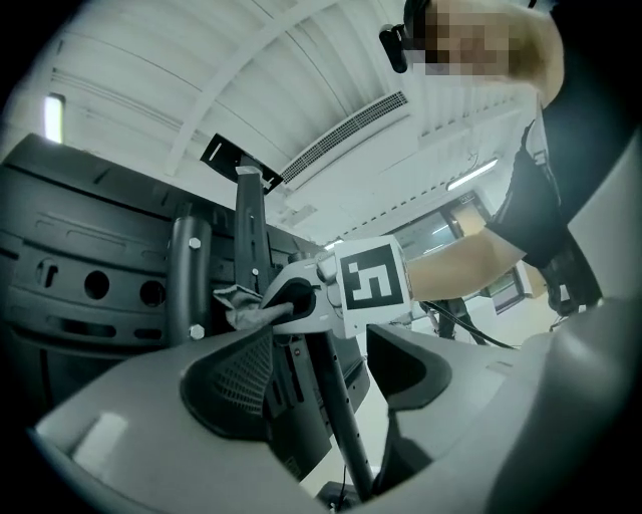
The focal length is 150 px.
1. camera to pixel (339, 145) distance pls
119.3 centimeters
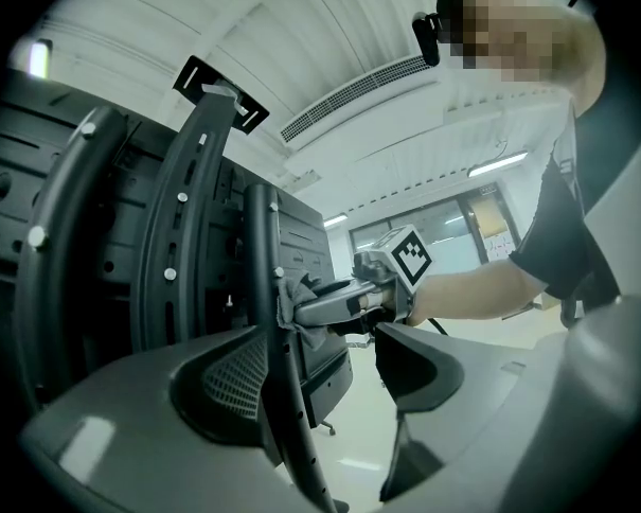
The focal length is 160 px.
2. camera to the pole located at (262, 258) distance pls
19.1 centimeters
